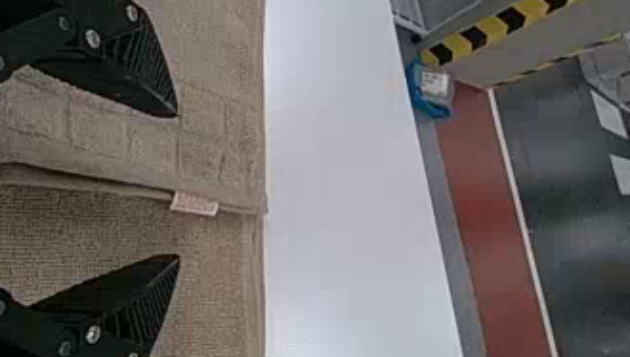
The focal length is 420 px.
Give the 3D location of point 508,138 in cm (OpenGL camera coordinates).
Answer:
(140.8, 29.1, -296.1)

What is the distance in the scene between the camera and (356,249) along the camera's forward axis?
353 millimetres

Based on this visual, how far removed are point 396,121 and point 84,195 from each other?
309mm

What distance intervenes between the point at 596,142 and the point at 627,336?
240.3 centimetres

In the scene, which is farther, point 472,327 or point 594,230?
point 594,230

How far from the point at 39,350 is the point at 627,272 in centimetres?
583.2

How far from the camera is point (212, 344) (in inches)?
9.64

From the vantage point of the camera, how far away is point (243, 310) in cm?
25.8

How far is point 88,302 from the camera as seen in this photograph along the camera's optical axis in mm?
143

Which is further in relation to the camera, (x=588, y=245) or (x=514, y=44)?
(x=588, y=245)

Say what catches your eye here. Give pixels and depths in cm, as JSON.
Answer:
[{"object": "small label", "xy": [193, 205], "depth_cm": 24.2}]

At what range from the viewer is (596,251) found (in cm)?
388.1

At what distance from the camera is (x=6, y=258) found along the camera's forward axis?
19.9cm

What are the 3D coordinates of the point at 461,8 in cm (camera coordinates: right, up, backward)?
(74.4, 86.5, -208.7)

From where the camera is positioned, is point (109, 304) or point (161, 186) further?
point (161, 186)

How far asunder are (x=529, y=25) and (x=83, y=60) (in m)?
2.28

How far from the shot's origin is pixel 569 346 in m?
2.80

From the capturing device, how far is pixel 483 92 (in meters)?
2.84
